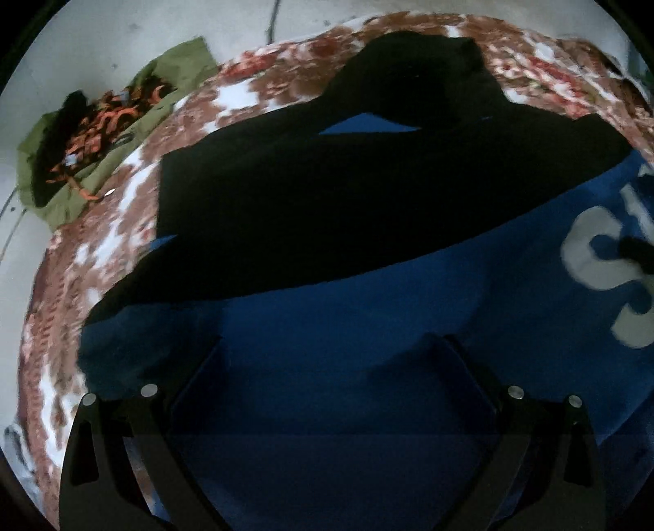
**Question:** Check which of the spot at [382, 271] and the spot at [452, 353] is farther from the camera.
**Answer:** spot at [382, 271]

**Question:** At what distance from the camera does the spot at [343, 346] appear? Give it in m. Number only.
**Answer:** 0.110

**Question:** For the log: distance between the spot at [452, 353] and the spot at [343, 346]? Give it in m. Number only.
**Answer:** 0.049

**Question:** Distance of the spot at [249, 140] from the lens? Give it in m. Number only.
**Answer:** 0.171

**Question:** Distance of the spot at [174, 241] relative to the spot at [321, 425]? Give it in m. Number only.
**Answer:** 0.130

